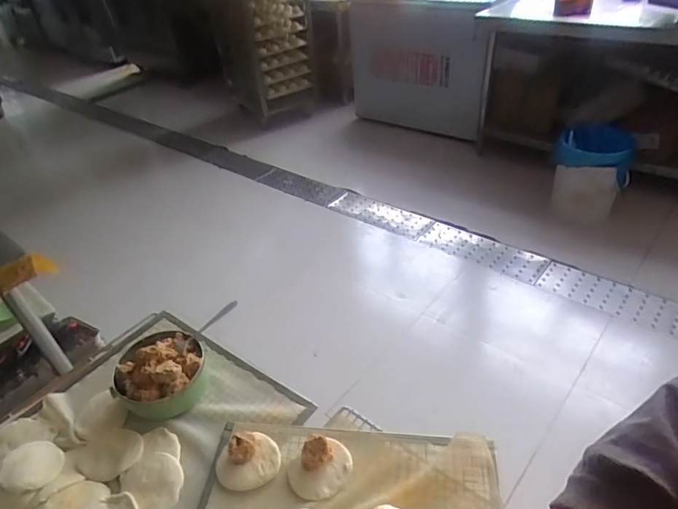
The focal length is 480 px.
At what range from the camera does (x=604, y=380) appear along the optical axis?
1.716 meters

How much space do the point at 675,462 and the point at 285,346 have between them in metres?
1.633

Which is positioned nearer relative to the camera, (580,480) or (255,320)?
(580,480)

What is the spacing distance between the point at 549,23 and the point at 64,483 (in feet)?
7.471

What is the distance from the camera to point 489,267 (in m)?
2.171

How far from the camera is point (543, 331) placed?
6.289ft

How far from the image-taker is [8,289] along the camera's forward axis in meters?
1.207

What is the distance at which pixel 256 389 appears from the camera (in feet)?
2.617

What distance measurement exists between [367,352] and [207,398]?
1.204 meters

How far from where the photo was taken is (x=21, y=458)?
690mm

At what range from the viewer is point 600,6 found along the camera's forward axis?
2044mm

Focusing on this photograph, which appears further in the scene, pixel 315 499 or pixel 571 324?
pixel 571 324

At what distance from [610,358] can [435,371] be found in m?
0.626

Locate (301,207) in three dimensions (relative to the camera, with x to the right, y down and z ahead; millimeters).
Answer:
(-216, -264, 2753)

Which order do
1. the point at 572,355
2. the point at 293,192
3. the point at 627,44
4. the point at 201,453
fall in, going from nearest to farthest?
the point at 201,453 < the point at 572,355 < the point at 627,44 < the point at 293,192

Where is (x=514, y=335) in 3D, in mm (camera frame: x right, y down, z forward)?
(698, 325, 1934)

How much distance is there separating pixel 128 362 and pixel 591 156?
2113 mm

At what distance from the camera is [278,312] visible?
6.671 feet

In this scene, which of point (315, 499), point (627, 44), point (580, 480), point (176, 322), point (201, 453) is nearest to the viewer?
point (580, 480)

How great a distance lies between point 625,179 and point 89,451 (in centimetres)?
224.5

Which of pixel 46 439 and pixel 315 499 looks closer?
pixel 315 499

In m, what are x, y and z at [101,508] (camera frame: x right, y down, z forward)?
(-0.323, 0.345, 0.638)

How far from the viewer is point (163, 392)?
28.70 inches
